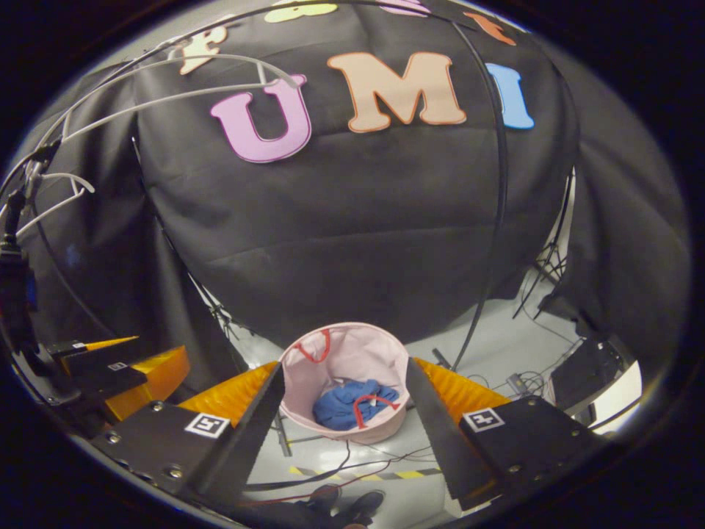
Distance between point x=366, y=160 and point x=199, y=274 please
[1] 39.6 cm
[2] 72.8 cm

2

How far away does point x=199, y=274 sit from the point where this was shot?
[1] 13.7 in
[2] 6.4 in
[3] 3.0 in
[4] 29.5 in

4

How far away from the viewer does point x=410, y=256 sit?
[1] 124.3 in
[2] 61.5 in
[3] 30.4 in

3

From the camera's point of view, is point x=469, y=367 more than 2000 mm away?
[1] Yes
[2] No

2

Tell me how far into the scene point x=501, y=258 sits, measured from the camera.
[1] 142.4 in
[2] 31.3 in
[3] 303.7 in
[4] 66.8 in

2

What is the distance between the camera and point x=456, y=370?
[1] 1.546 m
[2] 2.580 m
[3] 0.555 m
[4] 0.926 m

4

